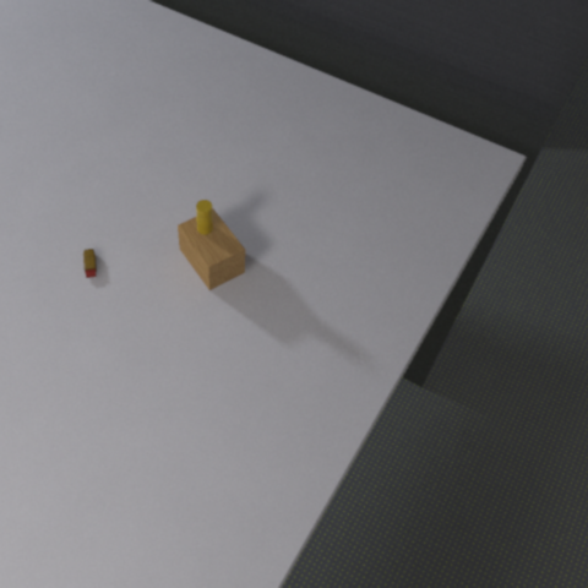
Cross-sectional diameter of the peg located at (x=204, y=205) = 1.8 cm
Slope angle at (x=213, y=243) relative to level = 0°
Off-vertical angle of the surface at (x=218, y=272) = 0°
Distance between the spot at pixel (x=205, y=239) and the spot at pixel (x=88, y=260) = 14.2 cm
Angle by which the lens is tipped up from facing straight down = 34°
